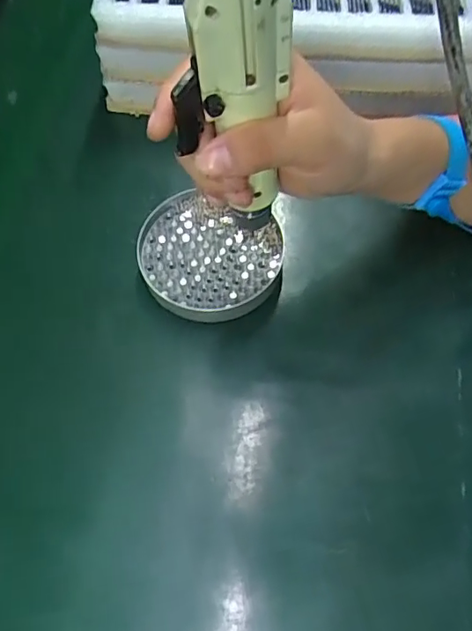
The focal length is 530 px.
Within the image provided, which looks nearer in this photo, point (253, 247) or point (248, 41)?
point (248, 41)

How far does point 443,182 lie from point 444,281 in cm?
10.4

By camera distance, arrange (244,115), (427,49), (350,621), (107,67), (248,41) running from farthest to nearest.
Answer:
(107,67) → (427,49) → (350,621) → (244,115) → (248,41)

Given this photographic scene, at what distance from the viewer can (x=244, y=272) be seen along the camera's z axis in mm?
418

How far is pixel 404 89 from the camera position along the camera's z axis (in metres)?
0.45

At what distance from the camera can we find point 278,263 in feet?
1.36

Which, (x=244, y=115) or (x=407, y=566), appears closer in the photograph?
(x=244, y=115)

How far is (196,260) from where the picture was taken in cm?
42.4

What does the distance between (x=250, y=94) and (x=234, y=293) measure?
0.620ft

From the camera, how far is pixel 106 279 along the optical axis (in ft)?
1.62

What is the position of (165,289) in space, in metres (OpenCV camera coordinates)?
(-0.055, -0.020, 0.411)

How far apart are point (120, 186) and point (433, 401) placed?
31.5 centimetres

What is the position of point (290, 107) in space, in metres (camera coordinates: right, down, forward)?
(0.028, -0.107, 0.273)

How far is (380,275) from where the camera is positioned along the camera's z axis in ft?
1.48

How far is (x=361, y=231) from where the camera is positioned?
44.9 centimetres

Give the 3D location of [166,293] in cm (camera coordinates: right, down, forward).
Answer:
(-5.3, -1.7, 41.0)

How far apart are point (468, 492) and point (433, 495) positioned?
2.3 centimetres

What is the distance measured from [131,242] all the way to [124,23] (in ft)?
0.60

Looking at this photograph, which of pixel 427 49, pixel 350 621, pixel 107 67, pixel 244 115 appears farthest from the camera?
pixel 107 67

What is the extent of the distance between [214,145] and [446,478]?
26.2cm

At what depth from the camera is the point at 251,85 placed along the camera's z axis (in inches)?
9.25

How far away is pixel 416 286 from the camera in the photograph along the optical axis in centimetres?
44.2

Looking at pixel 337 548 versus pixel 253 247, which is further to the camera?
pixel 253 247
